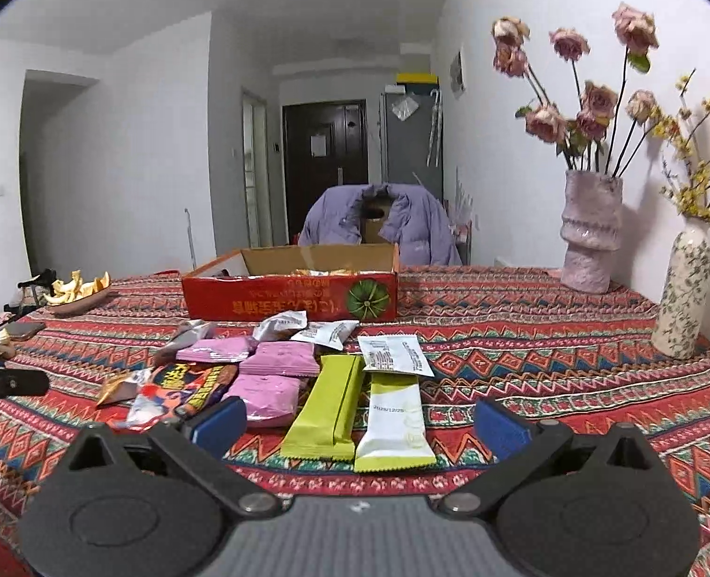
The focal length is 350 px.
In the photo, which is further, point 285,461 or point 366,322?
point 366,322

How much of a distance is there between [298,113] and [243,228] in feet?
6.91

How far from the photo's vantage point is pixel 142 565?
0.101 feet

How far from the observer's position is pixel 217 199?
2.83 metres

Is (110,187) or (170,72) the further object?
(110,187)

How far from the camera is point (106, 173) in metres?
2.65

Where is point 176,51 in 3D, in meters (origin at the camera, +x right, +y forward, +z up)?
(-1.590, 2.285, 2.155)

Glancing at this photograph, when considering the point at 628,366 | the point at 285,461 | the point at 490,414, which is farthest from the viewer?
the point at 628,366

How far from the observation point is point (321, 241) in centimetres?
138.2

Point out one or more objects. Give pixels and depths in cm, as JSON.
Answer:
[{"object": "red box", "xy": [290, 298], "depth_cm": 47.1}, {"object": "white-green bar", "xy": [396, 420], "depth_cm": 24.4}, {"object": "green bar", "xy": [328, 406], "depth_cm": 26.0}]

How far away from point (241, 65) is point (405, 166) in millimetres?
2104

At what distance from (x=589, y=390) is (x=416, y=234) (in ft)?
3.43

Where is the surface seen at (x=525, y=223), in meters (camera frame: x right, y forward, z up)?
(0.641, 1.197, 0.256)

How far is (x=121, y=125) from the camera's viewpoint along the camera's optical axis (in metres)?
2.50

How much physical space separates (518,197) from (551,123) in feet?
2.97

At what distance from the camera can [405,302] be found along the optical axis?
54.9 cm

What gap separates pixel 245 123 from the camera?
3.46 metres

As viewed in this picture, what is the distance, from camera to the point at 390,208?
4.381 ft
